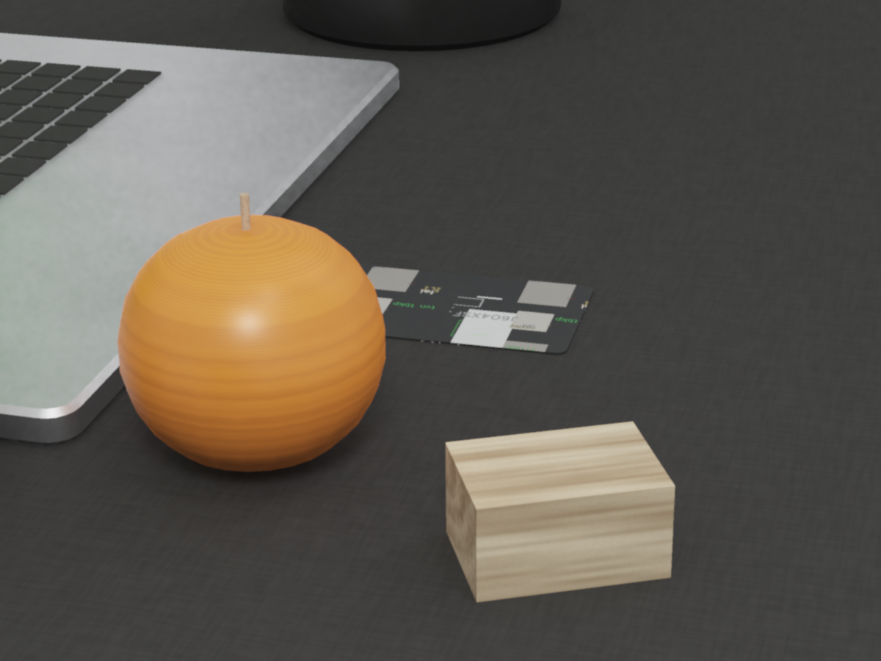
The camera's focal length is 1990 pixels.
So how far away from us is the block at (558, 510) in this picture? 49.7 cm
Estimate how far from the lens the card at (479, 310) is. 66.2 cm
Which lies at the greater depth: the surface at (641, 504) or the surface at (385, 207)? the surface at (385, 207)
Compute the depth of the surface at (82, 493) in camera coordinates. 55.5 cm
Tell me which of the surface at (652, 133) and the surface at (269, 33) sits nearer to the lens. the surface at (652, 133)
